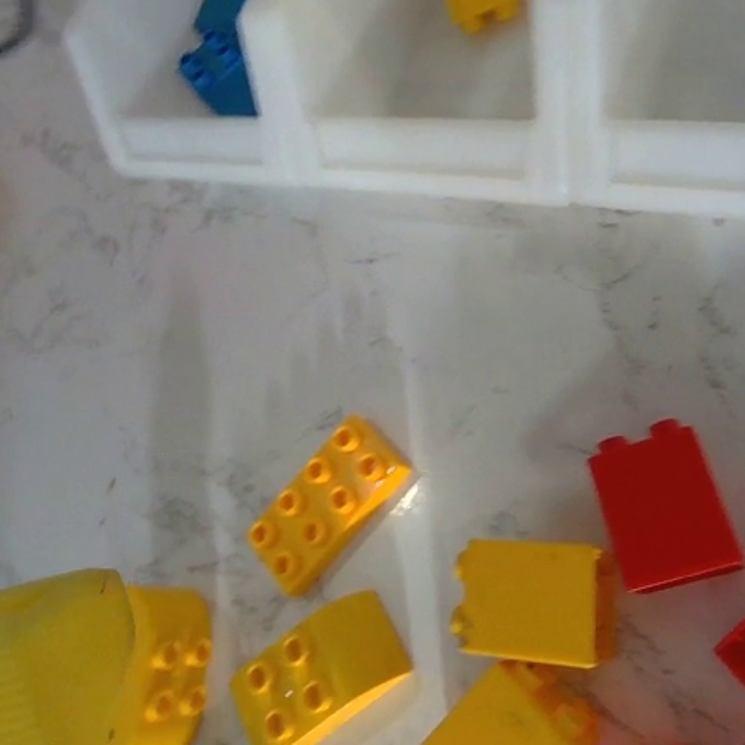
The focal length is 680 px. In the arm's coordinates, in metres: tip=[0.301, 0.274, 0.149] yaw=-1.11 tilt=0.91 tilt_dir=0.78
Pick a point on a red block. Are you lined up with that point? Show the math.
Red block: pixel (663, 507)
Where the gripper would land if it went straight down: (617, 629)
Gap right in the image ≈ 0.018 m
Gap up in the image ≈ 0.030 m
Image right, in the arm's axes = (cos(yaw), sin(yaw)) = (cos(-1.11), sin(-1.11)) = (0.445, -0.896)
Image up, in the arm's axes = (-sin(yaw), cos(yaw)) = (0.896, 0.445)
Move = gap right × image right + gap up × image up = 0.018 × (0.445, -0.896) + 0.030 × (0.896, 0.445) = (0.035, -0.003) m
Target = tip + move = (0.301, 0.274) + (0.035, -0.003) = (0.336, 0.271) m
Length of the move = √(0.035² + (-0.003)²) = 0.035 m
Lined up (within 0.02 m)? 0.035 ≥ 0.02, so no
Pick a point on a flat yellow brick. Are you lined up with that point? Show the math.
Flat yellow brick: pixel (325, 503)
Where the gripper would land if it went straight down: (617, 629)
Gap right in the image ≈ -0.104 m
Gap up in the image ≈ 0.044 m
Image right, in the arm's axes = (cos(yaw), sin(yaw)) = (cos(-1.11), sin(-1.11)) = (0.445, -0.896)
Image up, in the arm's axes = (-sin(yaw), cos(yaw)) = (0.896, 0.445)
Move = gap right × image right + gap up × image up = -0.104 × (0.445, -0.896) + 0.044 × (0.896, 0.445) = (-0.007, 0.113) m
Target = tip + move = (0.301, 0.274) + (-0.007, 0.113) = (0.294, 0.387) m
Length of the move = √((-0.007)² + 0.113²) = 0.113 m
Lined up (within 0.02 m)? 0.113 ≥ 0.02, so no
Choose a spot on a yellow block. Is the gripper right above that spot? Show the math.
Yellow block: pixel (531, 603)
Where the gripper would land if it went straight down: (617, 629)
Gap right in the image ≈ -0.021 m
Gap up in the image ≈ 0.006 m
Image right, in the arm's axes = (cos(yaw), sin(yaw)) = (cos(-1.11), sin(-1.11)) = (0.445, -0.896)
Image up, in the arm's axes = (-sin(yaw), cos(yaw)) = (0.896, 0.445)
Move = gap right × image right + gap up × image up = -0.021 × (0.445, -0.896) + 0.006 × (0.896, 0.445) = (-0.004, 0.021) m
Target = tip + move = (0.301, 0.274) + (-0.004, 0.021) = (0.297, 0.295) m
Length of the move = √((-0.004)² + 0.021²) = 0.021 m
Lined up (within 0.02 m)? 0.021 ≥ 0.02, so no
